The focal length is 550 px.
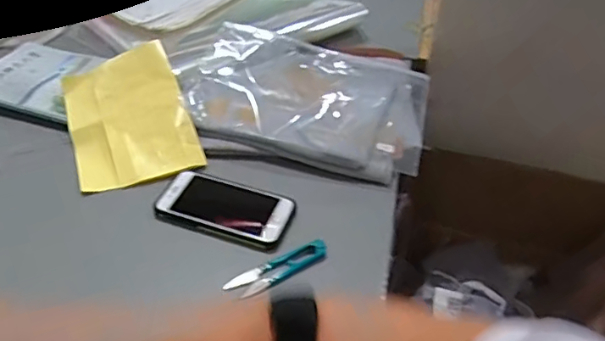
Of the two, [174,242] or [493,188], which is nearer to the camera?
[174,242]

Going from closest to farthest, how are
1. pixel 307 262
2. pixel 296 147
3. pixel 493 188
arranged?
pixel 307 262 → pixel 296 147 → pixel 493 188

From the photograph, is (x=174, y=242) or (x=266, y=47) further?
(x=266, y=47)

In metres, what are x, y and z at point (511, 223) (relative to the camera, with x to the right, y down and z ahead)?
(0.340, 0.086, 0.899)

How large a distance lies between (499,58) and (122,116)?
1.867 ft

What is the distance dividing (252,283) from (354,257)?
10.8cm

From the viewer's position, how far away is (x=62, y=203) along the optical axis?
1.918 feet

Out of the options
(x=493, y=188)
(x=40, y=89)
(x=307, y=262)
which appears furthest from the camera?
(x=493, y=188)

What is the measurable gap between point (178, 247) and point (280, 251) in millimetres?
103

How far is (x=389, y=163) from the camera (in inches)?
24.63

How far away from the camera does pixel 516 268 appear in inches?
37.29

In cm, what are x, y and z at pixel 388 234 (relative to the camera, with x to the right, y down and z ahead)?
(8.9, 6.6, 57.0)

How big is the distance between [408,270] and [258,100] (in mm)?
522

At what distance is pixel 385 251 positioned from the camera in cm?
55.5

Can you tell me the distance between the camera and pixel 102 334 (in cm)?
26.0

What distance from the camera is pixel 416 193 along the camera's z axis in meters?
0.965

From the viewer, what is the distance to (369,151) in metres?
0.626

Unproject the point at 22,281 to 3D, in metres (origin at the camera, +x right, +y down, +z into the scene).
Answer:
(-0.261, 0.103, 0.515)

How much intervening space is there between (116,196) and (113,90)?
15.5cm

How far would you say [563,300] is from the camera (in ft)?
2.981

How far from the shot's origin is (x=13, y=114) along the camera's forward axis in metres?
0.670

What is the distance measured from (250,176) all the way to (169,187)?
0.089m
